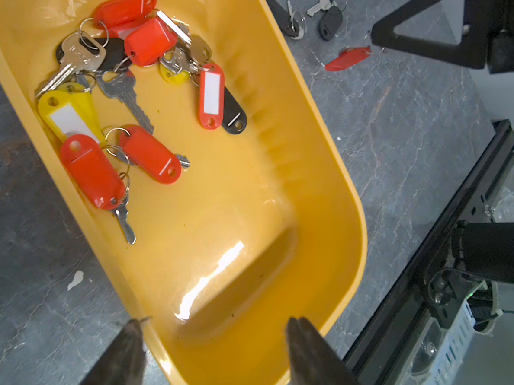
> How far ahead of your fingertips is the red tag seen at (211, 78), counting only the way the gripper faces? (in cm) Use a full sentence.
Only counting the approach direction, the red tag seen at (211, 78) is forward of the fingertip plane by 17.2 centimeters.
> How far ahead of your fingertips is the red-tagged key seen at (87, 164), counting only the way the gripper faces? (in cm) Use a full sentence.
Only counting the approach direction, the red-tagged key seen at (87, 164) is forward of the fingertip plane by 9.8 centimeters.
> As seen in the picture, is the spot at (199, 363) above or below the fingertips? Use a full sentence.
The spot at (199, 363) appears below the fingertips in the picture.
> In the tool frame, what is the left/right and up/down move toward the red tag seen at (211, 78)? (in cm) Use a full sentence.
Along its own axes, the gripper should go toward the red tag seen at (211, 78) by 0.4 centimeters to the left and 4.2 centimeters up.
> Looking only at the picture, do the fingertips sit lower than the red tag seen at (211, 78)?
Yes.
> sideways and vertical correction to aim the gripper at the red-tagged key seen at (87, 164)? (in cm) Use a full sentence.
To line the gripper up with the red-tagged key seen at (87, 164), it should move 7.9 centimeters to the left and 0.8 centimeters up.
